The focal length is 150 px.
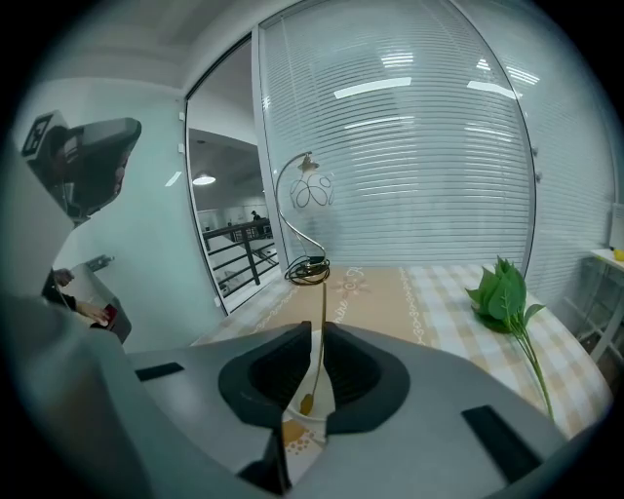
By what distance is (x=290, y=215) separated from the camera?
2.039 feet

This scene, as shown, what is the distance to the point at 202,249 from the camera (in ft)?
3.640

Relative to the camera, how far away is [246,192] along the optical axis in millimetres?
3462

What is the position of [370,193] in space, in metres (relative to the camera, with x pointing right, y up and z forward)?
(0.195, 0.191, 0.470)

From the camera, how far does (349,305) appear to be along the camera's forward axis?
33.2 centimetres

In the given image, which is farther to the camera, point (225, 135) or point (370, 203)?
point (225, 135)

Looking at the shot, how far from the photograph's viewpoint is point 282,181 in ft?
1.950

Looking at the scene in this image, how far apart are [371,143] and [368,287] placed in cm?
46.7

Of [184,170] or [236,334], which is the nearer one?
[236,334]

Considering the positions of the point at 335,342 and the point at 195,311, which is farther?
the point at 195,311

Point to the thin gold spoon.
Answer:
(307, 403)

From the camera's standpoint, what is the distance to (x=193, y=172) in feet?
7.140

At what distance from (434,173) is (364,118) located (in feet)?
0.986

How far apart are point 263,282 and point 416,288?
7.213 ft

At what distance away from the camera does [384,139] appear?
394 mm

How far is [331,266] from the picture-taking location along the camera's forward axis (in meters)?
0.562

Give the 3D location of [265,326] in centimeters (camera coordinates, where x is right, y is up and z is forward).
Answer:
(-10.6, -17.4, 29.7)

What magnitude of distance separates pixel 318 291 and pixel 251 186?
3.939 m
